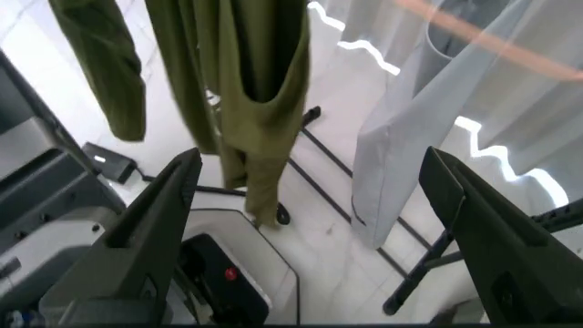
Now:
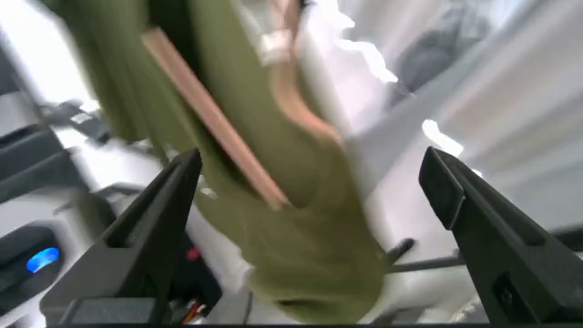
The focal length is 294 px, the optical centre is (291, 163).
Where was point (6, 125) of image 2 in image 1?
[34, 149]
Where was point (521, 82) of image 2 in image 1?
[535, 46]
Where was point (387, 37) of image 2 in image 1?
[385, 31]
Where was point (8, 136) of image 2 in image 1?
[37, 159]
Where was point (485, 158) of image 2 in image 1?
[510, 132]
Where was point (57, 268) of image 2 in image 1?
hidden
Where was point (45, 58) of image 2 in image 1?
[59, 108]
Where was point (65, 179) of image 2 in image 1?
[97, 196]
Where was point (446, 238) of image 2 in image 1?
hidden
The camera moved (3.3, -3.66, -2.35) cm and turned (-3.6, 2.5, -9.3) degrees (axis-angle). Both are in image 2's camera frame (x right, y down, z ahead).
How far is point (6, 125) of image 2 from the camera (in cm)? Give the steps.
Same point in image 1: (34, 149)
Lens distortion: too large to triangulate
Estimated depth ≈ 30.9 cm
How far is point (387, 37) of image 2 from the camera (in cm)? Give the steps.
Same point in image 1: (385, 31)
Lens distortion: small
Corrected for the turn = (385, 31) rotated by (3.6, -2.5, 9.3) degrees = (395, 27)
Shift in y = 27 - 37 = -10 px
Pixels from centre = 27 - 163 = -136 px
Depth = (focal length · move down - pixels from centre · move ahead) / shift = (294 · (-3.66) - (-136) · (-2.35)) / (-10) = (-1076.04 - 319.6) / (-10) = -1395.64 / (-10) = 139.6 cm
